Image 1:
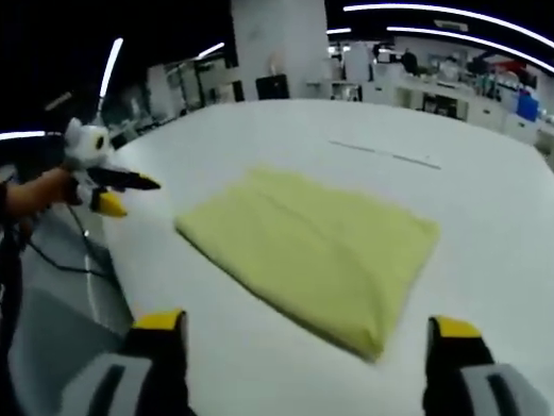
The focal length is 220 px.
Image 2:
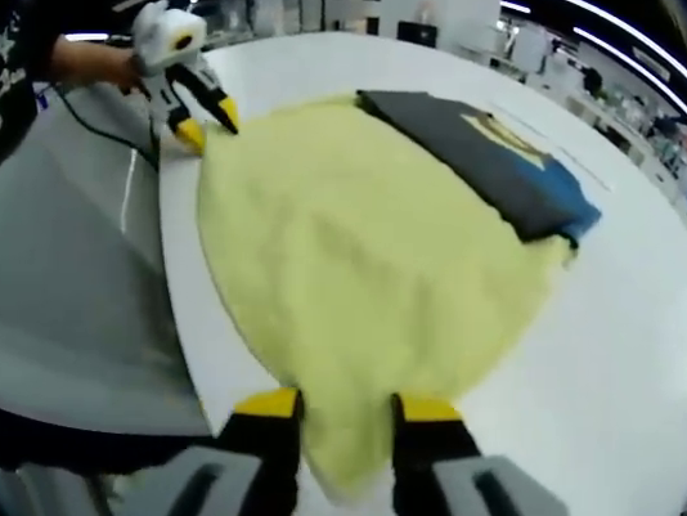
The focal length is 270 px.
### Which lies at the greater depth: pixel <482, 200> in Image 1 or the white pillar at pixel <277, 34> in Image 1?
The white pillar at pixel <277, 34> in Image 1.

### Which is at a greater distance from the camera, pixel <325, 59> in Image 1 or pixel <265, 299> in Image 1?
Pixel <325, 59> in Image 1.

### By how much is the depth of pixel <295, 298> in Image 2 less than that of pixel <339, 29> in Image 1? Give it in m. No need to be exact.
4.1m.

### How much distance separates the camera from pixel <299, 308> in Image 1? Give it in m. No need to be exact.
0.2m.

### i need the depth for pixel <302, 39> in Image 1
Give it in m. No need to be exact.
2.4m.

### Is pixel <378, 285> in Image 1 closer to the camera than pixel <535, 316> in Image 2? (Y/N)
N.

